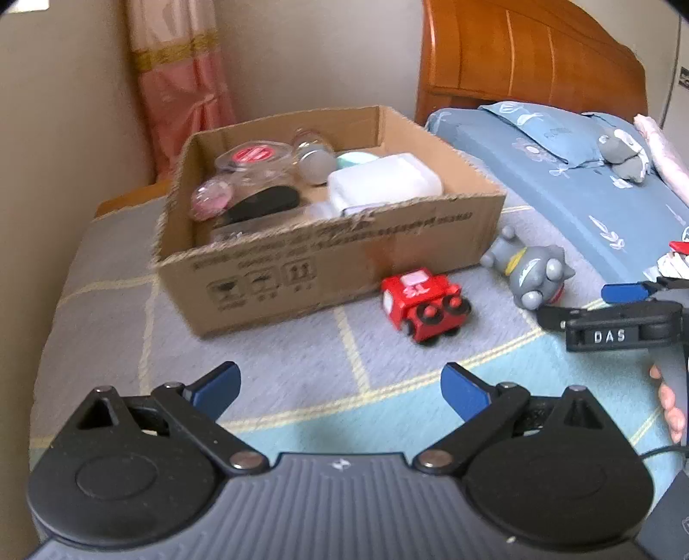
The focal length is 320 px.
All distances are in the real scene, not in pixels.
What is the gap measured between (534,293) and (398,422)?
0.135m

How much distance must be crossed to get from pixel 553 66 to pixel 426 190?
4.440 feet

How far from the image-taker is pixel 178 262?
164mm

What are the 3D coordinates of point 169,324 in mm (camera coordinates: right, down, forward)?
(-136, 28, 227)

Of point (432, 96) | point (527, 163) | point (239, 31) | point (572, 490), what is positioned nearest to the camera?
point (572, 490)

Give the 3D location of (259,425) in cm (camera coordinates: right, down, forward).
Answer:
(-5.0, 8.3, 17.9)

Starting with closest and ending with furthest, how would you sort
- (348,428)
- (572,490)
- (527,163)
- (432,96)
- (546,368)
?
(572,490) < (348,428) < (546,368) < (527,163) < (432,96)

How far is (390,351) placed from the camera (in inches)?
8.48

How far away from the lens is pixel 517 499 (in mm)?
40

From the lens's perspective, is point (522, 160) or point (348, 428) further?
point (522, 160)

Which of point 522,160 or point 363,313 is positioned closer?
point 363,313

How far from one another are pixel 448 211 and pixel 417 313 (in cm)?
7.3

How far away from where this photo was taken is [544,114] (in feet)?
2.628

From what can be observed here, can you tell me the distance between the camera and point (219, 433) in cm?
7.0

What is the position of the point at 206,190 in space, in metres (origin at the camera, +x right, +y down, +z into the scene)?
(-0.123, -0.091, 0.268)

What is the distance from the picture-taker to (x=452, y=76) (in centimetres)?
88.0

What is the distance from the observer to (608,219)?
0.538 meters

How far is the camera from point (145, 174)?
0.692 meters

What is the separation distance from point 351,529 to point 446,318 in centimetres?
18.0

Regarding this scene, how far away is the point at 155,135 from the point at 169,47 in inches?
10.36

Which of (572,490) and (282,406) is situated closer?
(572,490)

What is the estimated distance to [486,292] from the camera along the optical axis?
250 millimetres

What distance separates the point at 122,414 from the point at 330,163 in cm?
29.7
